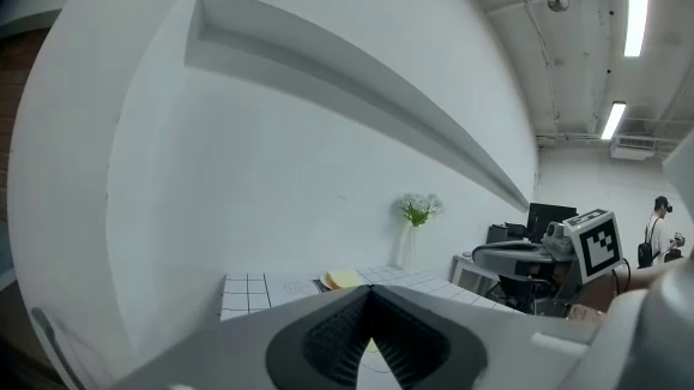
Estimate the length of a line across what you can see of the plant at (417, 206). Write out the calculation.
Real span ~ 15.7 cm
Edge pixels: (404, 215), (435, 196)
Apparent span = sqrt((435 - 404)**2 + (215 - 196)**2) = 36 px
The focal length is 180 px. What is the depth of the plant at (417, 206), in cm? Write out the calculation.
Depth = focal length * real span / apparent span = 180 * 15.7 / 36 = 78.5 cm
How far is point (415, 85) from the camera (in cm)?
58.3
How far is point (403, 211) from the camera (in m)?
0.809
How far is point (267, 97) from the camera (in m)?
0.447
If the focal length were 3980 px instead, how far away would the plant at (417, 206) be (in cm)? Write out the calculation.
Depth = focal length * real span / apparent span = 3980 * 15.7 / 36 = 1735.7 cm
